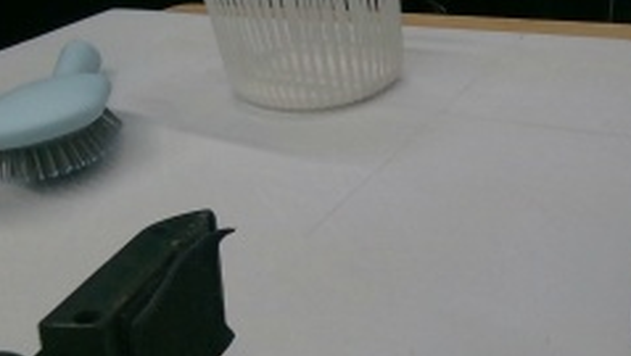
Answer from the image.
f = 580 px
Q1. nearer the camera? point (431, 212) or point (368, 122)
Answer in JSON.
A1. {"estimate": "point (431, 212)"}

Q2. Quick check: how far is point (323, 178) from point (80, 199)? Use centimeters. Answer in JSON.
A2. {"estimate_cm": 13.2}

Q3. What depth does the camera see point (326, 109) at? Use centimeters. Answer in JSON.
A3. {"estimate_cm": 37.2}

